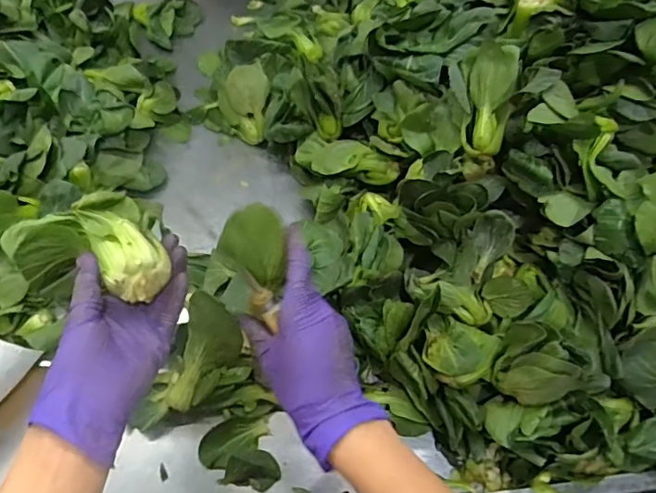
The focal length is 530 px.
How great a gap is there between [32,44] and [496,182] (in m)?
0.66

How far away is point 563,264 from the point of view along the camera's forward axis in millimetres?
536

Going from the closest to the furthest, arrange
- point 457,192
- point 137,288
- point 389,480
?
point 389,480, point 137,288, point 457,192

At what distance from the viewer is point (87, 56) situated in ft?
2.63

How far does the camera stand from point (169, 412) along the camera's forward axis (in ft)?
1.94

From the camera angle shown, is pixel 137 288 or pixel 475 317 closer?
pixel 137 288

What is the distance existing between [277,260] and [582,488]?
421mm

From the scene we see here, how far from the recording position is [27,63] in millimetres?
728

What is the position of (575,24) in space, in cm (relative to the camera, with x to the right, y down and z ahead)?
(27.9, -25.0, 59.5)

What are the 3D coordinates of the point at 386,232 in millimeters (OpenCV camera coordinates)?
(70, -17, 625)

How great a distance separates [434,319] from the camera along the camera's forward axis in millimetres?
610

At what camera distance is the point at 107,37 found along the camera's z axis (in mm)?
835

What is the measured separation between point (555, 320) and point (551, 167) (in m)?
0.16

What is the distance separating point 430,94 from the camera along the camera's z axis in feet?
2.04

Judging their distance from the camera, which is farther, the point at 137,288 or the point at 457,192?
the point at 457,192

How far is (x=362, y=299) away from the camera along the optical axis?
604 millimetres

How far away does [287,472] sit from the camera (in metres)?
0.59

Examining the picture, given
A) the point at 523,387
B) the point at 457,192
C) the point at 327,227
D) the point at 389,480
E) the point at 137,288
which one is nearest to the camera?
the point at 389,480

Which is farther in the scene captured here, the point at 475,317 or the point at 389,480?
the point at 475,317

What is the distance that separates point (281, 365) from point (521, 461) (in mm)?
321

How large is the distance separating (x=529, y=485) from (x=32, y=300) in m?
0.60

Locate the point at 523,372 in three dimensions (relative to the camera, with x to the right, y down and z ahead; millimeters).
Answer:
(192, 124, 519)

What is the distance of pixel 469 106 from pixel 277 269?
0.967 feet
